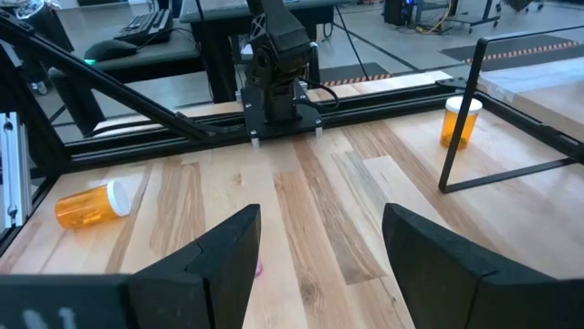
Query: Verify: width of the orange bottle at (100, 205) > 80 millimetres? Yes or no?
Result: no
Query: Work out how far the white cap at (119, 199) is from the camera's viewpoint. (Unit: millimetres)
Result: About 360 millimetres from the camera.
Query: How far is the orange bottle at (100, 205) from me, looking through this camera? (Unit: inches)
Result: It's roughly 13.7 inches from the lens.
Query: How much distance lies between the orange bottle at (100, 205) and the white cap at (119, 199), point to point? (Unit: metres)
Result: My estimate is 0.020 metres.
